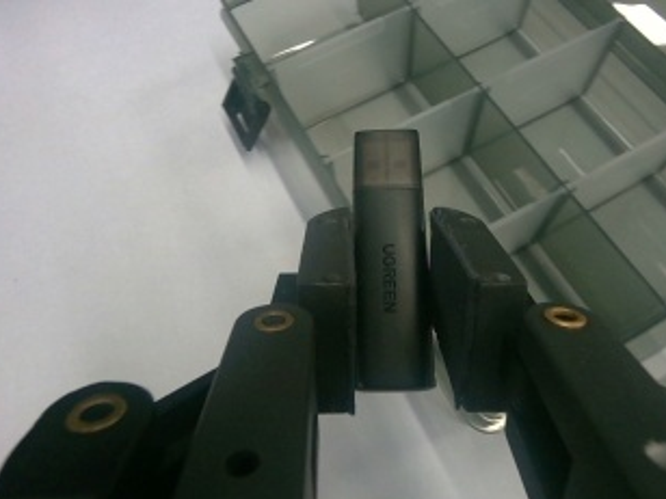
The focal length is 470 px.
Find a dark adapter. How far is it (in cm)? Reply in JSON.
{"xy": [392, 264], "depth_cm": 9.7}
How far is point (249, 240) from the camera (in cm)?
19.6
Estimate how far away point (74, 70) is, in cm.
23.8
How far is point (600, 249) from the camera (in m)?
0.149
